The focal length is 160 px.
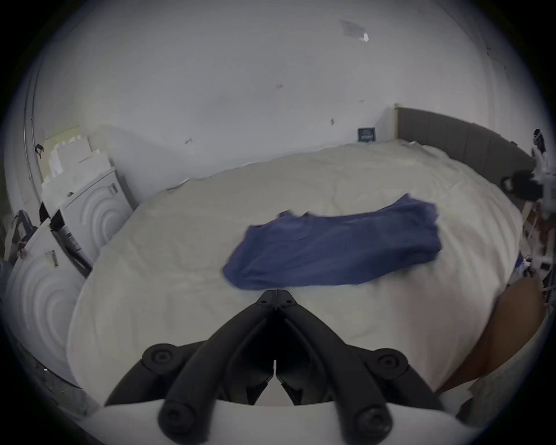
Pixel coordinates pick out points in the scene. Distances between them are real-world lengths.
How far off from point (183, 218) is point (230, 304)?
1.376 feet

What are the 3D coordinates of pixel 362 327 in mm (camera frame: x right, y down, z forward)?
(131, 163, 200)

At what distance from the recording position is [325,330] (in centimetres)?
6.5

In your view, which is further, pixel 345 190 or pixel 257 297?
pixel 345 190

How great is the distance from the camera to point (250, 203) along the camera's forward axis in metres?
0.536

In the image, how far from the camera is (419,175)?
51.5 cm

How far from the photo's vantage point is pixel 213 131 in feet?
2.889

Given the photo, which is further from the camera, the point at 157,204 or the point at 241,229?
the point at 157,204

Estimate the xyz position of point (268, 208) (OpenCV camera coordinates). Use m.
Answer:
(-0.031, -0.045, 0.497)

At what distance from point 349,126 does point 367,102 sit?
10.60 inches

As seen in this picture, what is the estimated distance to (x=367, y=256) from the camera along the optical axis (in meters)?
0.260

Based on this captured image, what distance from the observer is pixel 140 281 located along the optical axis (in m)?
0.332

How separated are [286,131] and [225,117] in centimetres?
40.2

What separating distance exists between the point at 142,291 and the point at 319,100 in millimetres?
1301

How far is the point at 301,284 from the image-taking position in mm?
264

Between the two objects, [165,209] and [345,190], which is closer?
[345,190]

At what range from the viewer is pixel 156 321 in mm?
243

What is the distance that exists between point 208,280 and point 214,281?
0.017 metres

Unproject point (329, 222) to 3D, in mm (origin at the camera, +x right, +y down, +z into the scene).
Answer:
(117, 0, 365)

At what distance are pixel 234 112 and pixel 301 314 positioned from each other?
1091mm

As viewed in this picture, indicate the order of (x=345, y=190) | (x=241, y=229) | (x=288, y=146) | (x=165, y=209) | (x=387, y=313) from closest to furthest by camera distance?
(x=387, y=313) < (x=241, y=229) < (x=345, y=190) < (x=165, y=209) < (x=288, y=146)

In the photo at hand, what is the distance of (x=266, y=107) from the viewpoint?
33.72 inches

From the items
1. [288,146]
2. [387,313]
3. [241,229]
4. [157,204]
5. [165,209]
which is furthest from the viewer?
[288,146]
